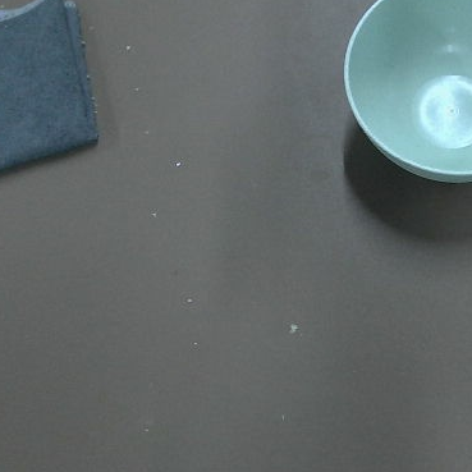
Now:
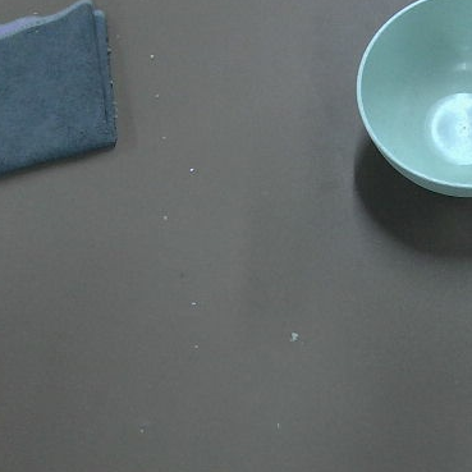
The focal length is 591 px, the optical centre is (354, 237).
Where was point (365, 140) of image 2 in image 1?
[353, 126]
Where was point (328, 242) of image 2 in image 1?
[321, 232]
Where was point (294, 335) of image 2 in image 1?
[293, 327]
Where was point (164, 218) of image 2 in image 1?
[153, 215]
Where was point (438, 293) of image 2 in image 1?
[433, 278]
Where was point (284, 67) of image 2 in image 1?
[266, 54]
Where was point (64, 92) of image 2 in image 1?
[40, 89]
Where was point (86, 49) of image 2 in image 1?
[59, 42]
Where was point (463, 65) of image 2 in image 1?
[449, 48]
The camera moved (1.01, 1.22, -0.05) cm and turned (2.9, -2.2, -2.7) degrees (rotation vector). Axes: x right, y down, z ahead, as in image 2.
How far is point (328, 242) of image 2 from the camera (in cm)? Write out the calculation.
In image 1: (321, 232)
Lens distortion: small
With the camera's turn undone = (321, 232) rotated by (-2.9, 2.2, 2.7) degrees = (343, 261)
Disparity in y = 261 − 242 = 19 px
Pixels from centre = 261 − 237 = 24 px
Depth = (focal length × move down − pixels from centre × move ahead) / disparity = (591 × 1.22 − 24 × (-0.05)) / 19 = (721.02 − (-1.2)) / 19 = 722.22 / 19 = 38.0 cm
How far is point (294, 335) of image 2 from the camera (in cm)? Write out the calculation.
In image 1: (293, 327)
Lens distortion: small
With the camera's turn undone = (293, 327) rotated by (-2.9, 2.2, 2.7) degrees = (311, 355)
Disparity in y = 355 − 335 = 20 px
Pixels from centre = 355 − 237 = 118 px
Depth = (focal length × move down − pixels from centre × move ahead) / disparity = (591 × 1.22 − 118 × (-0.05)) / 20 = (721.02 − (-5.9)) / 20 = 726.92 / 20 = 36.3 cm
